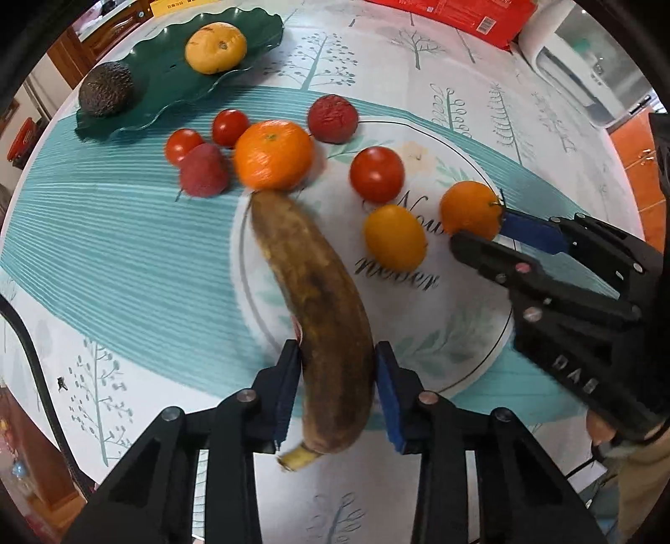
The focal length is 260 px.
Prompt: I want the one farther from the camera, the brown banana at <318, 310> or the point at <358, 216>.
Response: The point at <358, 216> is more distant.

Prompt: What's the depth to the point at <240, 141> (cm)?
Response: Looks like 11.7 cm.

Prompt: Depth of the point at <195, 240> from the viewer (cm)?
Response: 13.9 cm.

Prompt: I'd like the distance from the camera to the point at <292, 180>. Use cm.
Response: 12.9 cm.

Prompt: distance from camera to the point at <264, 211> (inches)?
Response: About 4.8 in from the camera.

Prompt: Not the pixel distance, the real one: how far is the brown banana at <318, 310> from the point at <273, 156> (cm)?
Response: The distance is about 8.0 cm.

